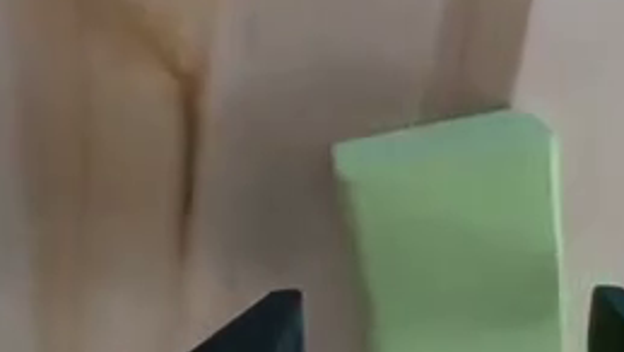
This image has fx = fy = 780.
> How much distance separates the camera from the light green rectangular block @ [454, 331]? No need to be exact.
12 cm.
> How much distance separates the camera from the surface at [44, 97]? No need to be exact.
11 cm.
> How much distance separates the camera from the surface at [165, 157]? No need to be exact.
12 cm.
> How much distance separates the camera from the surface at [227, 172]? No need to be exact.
12 cm.
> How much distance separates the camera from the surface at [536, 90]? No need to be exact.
12 cm.
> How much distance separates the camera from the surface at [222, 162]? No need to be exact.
12 cm.
